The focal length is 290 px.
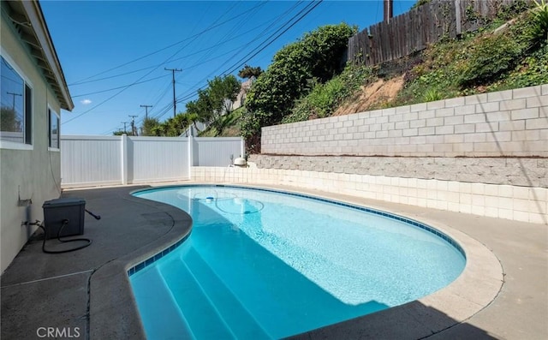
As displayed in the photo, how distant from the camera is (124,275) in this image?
2.81 meters

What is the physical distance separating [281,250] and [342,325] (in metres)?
2.71

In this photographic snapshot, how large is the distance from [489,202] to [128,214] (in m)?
6.74

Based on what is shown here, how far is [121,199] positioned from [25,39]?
4.60 m

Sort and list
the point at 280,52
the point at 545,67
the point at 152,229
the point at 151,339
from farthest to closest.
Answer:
the point at 280,52, the point at 545,67, the point at 152,229, the point at 151,339

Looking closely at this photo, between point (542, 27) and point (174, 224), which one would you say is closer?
point (174, 224)

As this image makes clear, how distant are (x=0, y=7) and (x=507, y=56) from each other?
8776mm

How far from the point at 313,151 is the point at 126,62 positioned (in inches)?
820

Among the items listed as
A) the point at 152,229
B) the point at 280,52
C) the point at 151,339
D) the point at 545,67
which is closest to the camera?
the point at 151,339

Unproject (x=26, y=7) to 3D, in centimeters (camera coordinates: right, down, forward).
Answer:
(-244, -161, 288)

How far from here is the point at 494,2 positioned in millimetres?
8359

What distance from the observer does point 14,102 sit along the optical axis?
10.7 feet

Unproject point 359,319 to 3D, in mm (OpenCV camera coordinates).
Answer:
(618, 1081, 2121)

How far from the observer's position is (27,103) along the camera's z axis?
3.90m

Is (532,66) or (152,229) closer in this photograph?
(152,229)

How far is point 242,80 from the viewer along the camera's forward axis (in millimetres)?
30438

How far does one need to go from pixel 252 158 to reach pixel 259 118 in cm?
221

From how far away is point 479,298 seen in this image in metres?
2.38

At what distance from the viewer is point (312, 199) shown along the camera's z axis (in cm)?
835

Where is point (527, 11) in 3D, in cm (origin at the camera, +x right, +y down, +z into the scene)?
(639, -399, 736)

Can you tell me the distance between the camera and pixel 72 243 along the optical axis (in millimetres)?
3803

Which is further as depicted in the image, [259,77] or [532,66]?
[259,77]

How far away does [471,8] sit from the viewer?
8.93 meters
